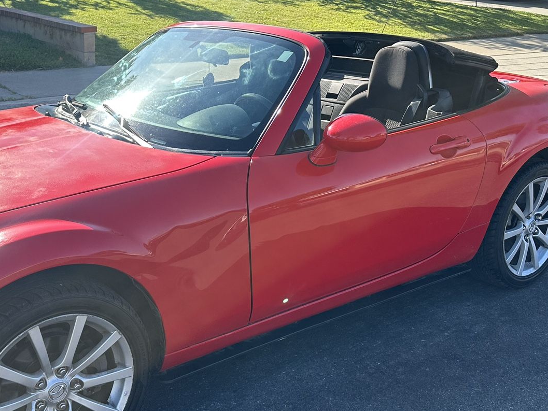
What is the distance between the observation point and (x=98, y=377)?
8.45 feet

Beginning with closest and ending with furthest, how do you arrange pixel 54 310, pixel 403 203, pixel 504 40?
1. pixel 54 310
2. pixel 403 203
3. pixel 504 40

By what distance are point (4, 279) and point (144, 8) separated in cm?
1292

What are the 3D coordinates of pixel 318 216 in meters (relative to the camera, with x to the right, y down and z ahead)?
(0.18, 0.05, 3.10)

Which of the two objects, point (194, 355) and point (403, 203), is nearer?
point (194, 355)

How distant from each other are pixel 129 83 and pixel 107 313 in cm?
140

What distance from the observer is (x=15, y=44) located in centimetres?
1025

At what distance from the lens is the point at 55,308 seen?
235 centimetres

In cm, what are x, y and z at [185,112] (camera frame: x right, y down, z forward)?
(-39, -41, 321)

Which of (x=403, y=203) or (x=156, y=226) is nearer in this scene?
(x=156, y=226)

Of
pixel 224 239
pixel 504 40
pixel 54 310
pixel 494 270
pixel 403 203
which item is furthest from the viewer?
pixel 504 40

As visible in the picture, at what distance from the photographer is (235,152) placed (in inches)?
116

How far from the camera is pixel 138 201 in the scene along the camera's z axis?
103 inches

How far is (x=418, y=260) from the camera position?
374 centimetres

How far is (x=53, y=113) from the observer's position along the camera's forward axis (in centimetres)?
352

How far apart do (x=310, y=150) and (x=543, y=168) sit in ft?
5.76

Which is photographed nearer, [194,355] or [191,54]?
[194,355]

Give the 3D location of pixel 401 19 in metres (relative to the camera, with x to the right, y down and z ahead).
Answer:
(2.41, -3.54, 14.18)

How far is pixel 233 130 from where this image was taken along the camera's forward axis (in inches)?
121

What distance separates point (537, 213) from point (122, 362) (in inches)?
107

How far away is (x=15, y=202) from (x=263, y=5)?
13.6 metres

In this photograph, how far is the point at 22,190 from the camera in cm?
255

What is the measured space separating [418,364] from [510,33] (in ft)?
36.6
